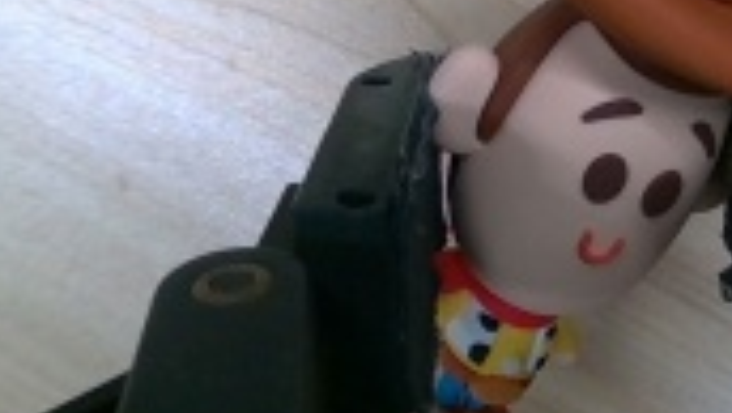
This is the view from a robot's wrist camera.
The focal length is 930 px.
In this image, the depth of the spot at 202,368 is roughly 2.6 in.
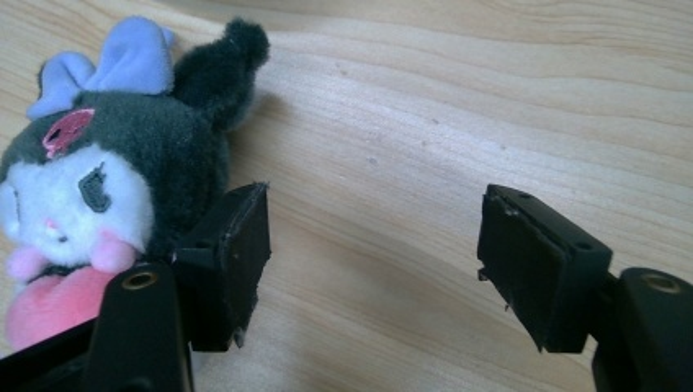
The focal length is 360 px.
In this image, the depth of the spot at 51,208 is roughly 3.8 in.
